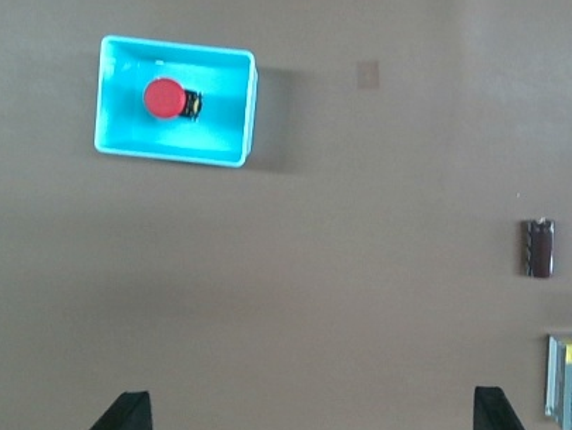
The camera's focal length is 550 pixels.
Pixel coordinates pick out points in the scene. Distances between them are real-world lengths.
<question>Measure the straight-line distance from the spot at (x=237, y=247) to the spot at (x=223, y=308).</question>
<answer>0.072m.</answer>
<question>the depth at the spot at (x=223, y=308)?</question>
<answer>0.634m.</answer>
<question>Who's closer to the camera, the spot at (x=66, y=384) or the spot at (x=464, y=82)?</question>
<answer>The spot at (x=464, y=82).</answer>
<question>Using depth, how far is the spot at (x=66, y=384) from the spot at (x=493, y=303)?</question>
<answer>0.499m.</answer>
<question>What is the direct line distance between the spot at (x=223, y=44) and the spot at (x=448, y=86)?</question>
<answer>0.247m.</answer>
